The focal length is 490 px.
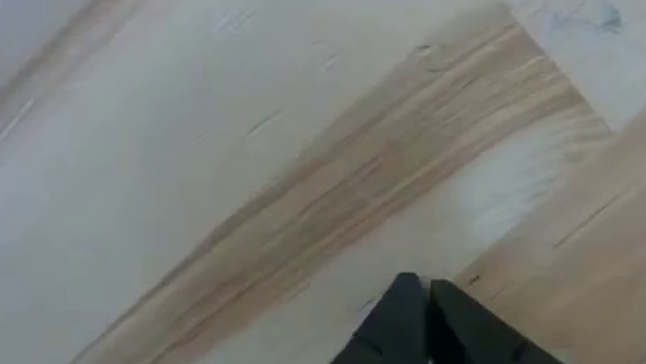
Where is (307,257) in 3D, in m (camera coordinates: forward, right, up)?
(0.104, -0.003, -0.016)

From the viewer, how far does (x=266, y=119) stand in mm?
105

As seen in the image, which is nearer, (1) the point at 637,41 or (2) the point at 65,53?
(1) the point at 637,41

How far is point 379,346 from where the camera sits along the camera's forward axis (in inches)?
2.78

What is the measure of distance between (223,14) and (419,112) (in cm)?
4.5

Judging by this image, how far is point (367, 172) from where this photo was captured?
0.334 ft

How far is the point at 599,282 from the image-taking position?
9.4 centimetres

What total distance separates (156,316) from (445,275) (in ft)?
0.21

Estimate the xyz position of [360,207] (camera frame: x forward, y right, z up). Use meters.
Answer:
(0.102, 0.008, -0.005)

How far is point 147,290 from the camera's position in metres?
0.11

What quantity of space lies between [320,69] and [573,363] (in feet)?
0.27

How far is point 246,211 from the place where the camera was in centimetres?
10.6

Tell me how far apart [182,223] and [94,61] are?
0.127 ft

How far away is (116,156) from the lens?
11.1 cm

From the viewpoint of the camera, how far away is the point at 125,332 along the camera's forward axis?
0.11m

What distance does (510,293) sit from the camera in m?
0.10

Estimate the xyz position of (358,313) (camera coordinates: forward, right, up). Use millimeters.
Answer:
(103, 8, -28)
